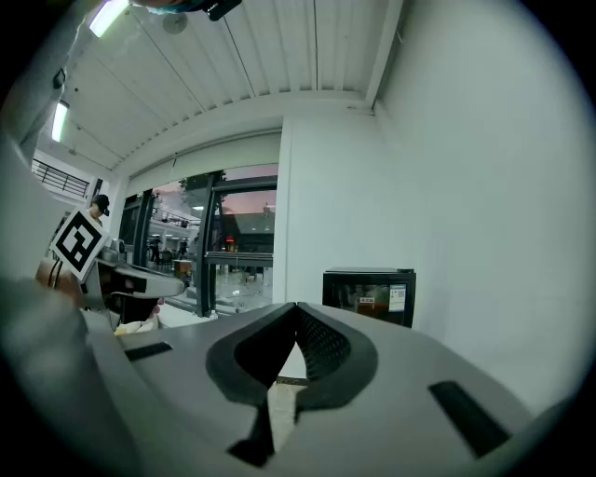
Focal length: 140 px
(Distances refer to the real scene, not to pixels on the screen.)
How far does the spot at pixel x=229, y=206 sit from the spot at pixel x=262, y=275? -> Approx. 83.9 centimetres
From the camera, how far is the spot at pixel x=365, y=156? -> Approx. 105.6 centimetres
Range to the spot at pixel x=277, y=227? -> Approx. 103.8 centimetres
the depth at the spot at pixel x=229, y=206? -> Approx. 145.9 centimetres
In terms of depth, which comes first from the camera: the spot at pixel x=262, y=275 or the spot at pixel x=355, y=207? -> The spot at pixel x=355, y=207
